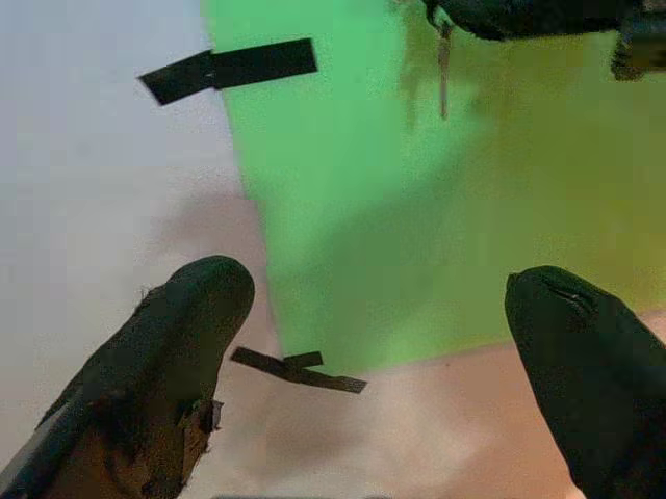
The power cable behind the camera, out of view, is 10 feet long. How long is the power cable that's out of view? 10 feet.
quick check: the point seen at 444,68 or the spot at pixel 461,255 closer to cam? point seen at 444,68
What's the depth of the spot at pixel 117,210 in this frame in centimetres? 24.9
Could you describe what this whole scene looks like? Two dark gripper fingers reach in over a pale surface with a bright green sheet on it. Strips of black tape lie across the sheet's edge, and a dark object with a thin piece hanging down sits at the top right. The right side of the view has a warmer, yellowish tint.
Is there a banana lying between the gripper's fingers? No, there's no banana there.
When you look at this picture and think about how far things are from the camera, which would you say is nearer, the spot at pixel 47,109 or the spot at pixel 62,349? spot at pixel 47,109
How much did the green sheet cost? I can't tell from a photo.
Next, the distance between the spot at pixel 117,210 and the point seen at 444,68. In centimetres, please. 20.5
